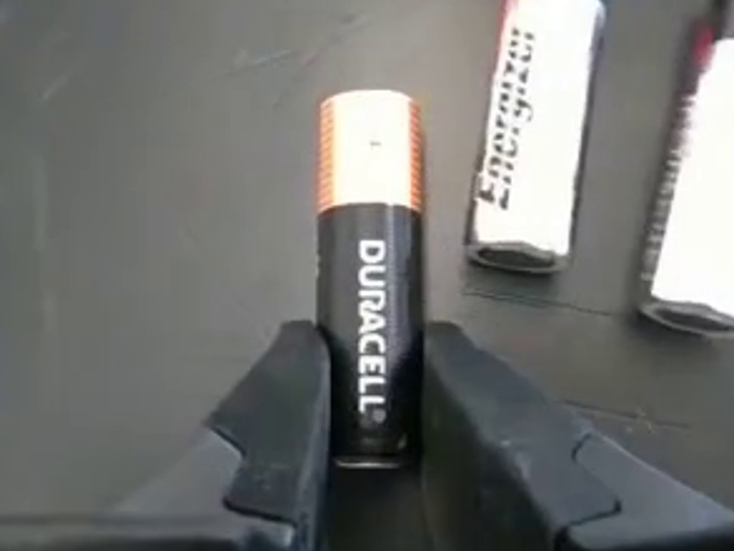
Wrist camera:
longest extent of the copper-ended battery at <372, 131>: 43 mm
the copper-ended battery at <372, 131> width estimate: 12 mm
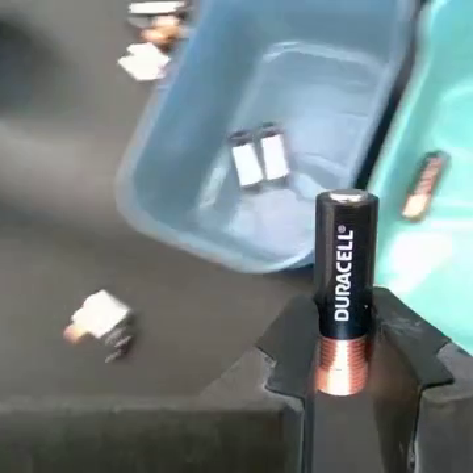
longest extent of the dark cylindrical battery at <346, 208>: 46 mm
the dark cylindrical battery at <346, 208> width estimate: 12 mm
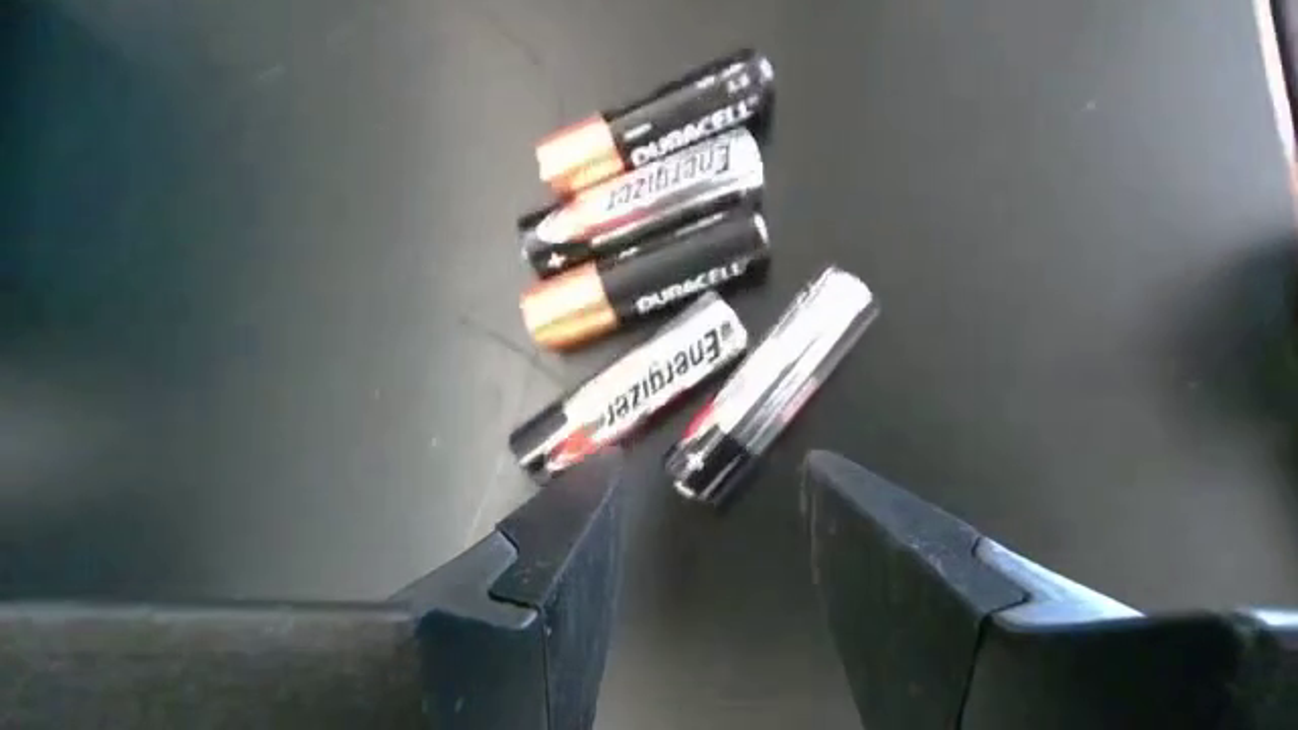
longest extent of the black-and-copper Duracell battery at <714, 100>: 52 mm
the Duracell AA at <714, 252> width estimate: 12 mm
